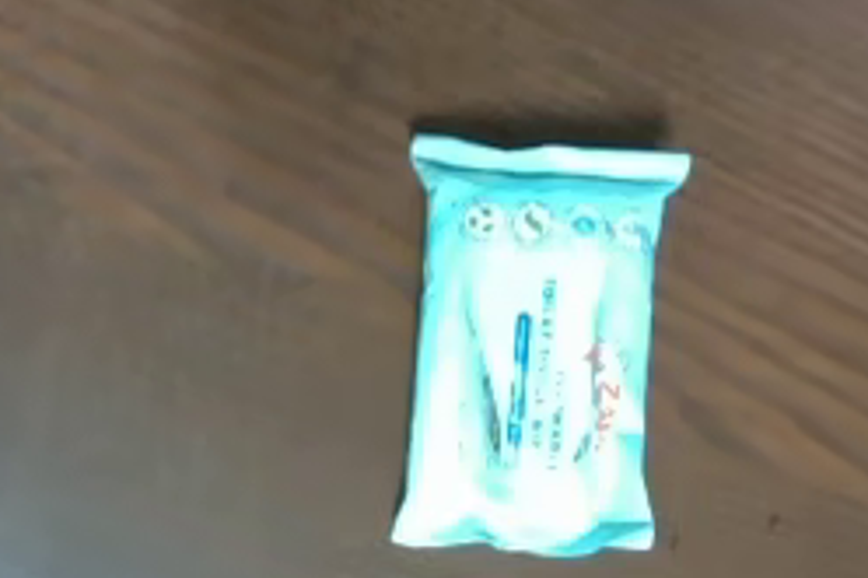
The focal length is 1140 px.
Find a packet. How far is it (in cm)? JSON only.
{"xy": [523, 478], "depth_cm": 36.0}
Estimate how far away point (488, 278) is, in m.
0.353
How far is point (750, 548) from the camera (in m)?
0.405
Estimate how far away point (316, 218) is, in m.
0.368
